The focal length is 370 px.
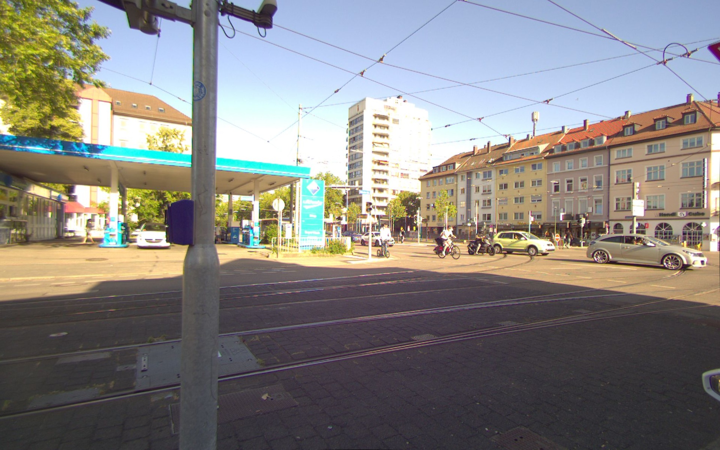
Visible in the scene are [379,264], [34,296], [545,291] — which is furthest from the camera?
[379,264]

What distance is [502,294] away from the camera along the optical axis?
25.7 ft

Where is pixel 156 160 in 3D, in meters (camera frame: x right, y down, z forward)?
(-11.05, -3.46, 19.80)

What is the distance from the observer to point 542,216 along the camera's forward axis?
209 feet

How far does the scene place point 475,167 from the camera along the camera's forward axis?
7646 cm

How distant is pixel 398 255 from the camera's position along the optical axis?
1987cm

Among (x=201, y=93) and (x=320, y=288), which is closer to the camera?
(x=201, y=93)

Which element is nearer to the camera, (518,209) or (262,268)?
(262,268)

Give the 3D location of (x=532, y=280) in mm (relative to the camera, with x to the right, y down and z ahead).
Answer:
(4708, 1408, 10262)

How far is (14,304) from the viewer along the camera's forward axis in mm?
6254

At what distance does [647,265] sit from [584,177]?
4920 centimetres

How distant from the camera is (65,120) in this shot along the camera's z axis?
4423 centimetres

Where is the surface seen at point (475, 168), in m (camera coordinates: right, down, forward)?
(23.48, -11.86, 76.80)

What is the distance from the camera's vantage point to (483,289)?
830 centimetres

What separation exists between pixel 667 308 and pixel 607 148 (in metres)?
58.6

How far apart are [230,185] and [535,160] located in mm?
54110

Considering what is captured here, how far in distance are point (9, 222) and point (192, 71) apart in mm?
25976

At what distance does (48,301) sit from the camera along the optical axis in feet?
21.4

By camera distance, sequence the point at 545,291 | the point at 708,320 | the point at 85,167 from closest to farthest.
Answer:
the point at 708,320
the point at 545,291
the point at 85,167

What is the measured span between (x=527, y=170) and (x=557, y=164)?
5640 millimetres

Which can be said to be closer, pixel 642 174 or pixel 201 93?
pixel 201 93

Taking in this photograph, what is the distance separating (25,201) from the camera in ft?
85.0

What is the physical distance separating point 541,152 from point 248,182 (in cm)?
5307
